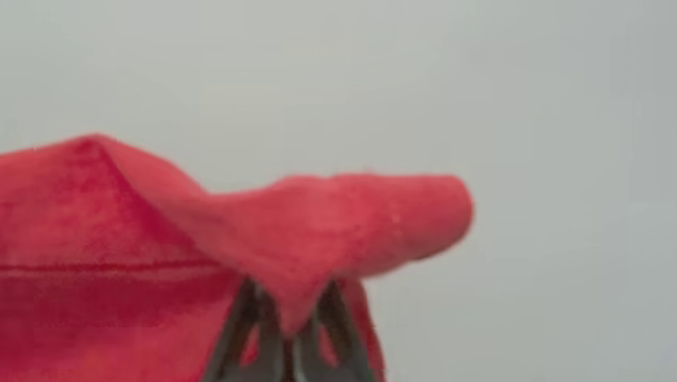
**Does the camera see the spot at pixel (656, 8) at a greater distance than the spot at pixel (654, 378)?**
nope

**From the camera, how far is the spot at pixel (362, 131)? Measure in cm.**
The camera is 58.5 cm from the spot at pixel (362, 131).

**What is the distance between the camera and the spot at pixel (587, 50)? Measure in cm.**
Its depth is about 54.2 cm.

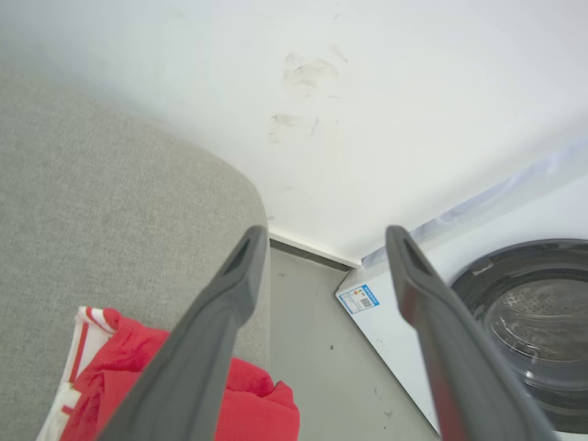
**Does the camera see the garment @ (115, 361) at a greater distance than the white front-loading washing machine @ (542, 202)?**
nope

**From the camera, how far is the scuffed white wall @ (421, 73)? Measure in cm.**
The camera is 46.9 cm from the scuffed white wall @ (421, 73).

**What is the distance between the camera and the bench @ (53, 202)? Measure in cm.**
Its depth is about 25.9 cm.

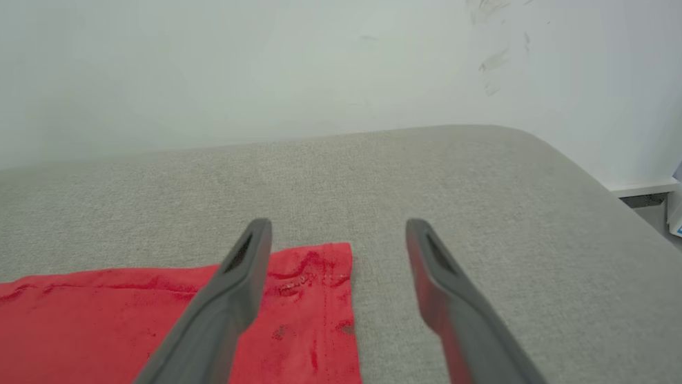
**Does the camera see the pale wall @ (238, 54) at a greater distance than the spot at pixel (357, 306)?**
yep

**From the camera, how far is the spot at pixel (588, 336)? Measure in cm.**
The camera is 19.5 cm from the spot at pixel (588, 336).

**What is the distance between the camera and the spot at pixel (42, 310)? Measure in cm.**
Its depth is about 20.5 cm.

